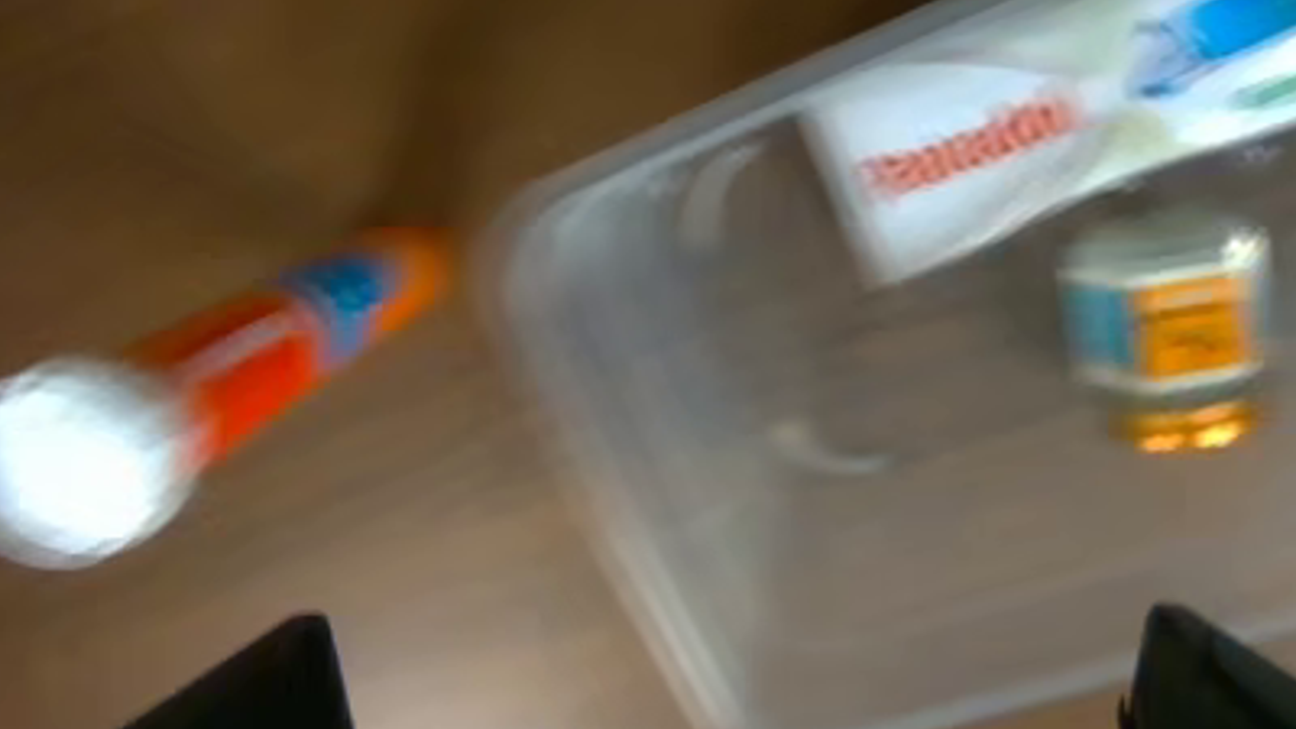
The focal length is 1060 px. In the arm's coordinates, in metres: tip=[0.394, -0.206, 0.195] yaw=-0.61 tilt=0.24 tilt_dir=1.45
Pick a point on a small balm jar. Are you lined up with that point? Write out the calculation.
Small balm jar: at (1168, 270)
Spot straight below the gripper: (828, 238)
Offset right in the picture: about 0.080 m
Offset up in the picture: about 0.002 m
Picture right, in the arm's axes = (cos(yaw), sin(yaw)) = (cos(-0.61), sin(-0.61)) = (0.820, -0.573)
Picture up, in the arm's axes = (-sin(yaw), cos(yaw)) = (0.573, 0.820)
Move = offset right * picture right + offset up * picture up = 0.080 * (0.820, -0.573) + 0.002 * (0.573, 0.820) = (0.067, -0.044) m
Goal = tip + move = (0.394, -0.206) + (0.067, -0.044) = (0.461, -0.250) m
Length of the move = sqrt(0.067^2 + (-0.044)^2) = 0.080 m
Lined up (within 0.02 m)? 0.080 >= 0.02, so no
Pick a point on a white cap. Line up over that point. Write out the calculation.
White cap: at (66, 442)
Spot straight below the gripper: (828, 238)
Offset right in the picture: about -0.123 m
Offset up in the picture: about -0.013 m
Picture right, in the arm's axes = (cos(yaw), sin(yaw)) = (cos(-0.61), sin(-0.61)) = (0.820, -0.573)
Picture up, in the arm's axes = (-sin(yaw), cos(yaw)) = (0.573, 0.820)
Move = offset right * picture right + offset up * picture up = -0.123 * (0.820, -0.573) + (-0.013) * (0.573, 0.820) = (-0.108, 0.060) m
Goal = tip + move = (0.394, -0.206) + (-0.108, 0.060) = (0.286, -0.146) m
Length of the move = sqrt((-0.108)^2 + 0.060^2) = 0.124 m
Lined up to begin with (within 0.02 m)? 0.124 >= 0.02, so no
